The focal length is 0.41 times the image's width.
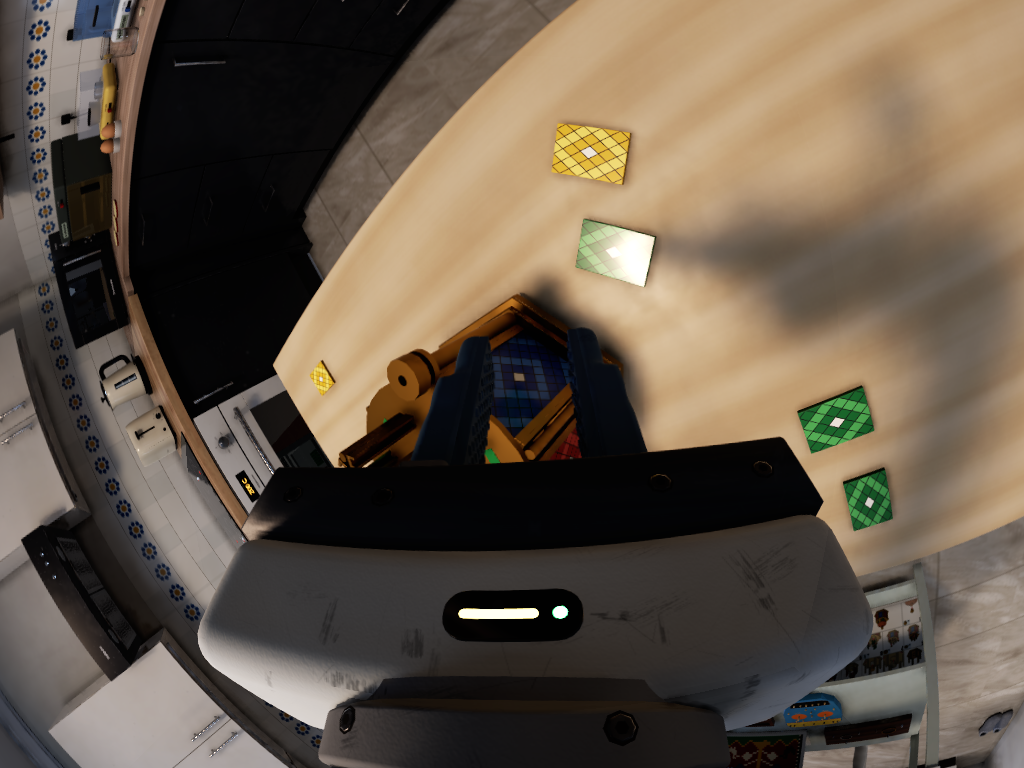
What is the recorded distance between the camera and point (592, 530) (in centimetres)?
6.2

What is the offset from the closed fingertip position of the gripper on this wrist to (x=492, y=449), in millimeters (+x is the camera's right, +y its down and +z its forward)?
(-18, 48, 66)

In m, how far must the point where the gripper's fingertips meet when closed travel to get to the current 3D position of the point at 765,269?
0.167

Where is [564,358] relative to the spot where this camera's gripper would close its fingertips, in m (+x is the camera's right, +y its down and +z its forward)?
(0.031, -0.007, 0.136)

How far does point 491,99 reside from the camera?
0.256 meters

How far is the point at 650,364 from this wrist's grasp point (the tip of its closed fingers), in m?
0.152

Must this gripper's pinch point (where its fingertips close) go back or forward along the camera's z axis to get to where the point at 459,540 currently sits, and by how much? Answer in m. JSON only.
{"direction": "back", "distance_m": 0.100}

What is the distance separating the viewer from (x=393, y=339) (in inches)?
16.40

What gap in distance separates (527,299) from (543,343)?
3.9cm

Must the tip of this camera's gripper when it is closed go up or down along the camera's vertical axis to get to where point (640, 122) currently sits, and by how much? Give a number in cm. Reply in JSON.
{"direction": "up", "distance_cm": 15.1}

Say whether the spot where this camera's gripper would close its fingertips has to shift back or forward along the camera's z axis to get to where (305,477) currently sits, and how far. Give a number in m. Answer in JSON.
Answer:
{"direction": "back", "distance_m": 0.084}

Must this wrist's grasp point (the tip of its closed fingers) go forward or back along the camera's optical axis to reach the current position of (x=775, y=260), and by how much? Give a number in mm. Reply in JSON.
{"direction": "forward", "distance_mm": 47}

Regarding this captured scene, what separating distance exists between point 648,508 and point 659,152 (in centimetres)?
23.5

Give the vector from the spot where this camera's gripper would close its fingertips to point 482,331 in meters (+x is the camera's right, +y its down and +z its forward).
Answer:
(-0.027, -0.023, 0.112)

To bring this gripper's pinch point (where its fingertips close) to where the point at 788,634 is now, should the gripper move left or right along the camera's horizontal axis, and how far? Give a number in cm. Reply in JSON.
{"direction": "right", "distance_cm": 3.0}

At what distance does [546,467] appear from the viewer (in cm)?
7.6

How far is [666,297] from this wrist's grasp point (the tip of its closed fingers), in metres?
0.142

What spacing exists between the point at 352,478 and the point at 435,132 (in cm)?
141.7

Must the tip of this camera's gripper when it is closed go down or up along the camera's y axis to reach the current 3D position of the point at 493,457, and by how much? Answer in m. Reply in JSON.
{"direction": "down", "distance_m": 0.053}

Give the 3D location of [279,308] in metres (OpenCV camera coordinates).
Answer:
(-0.967, -0.314, 1.537)
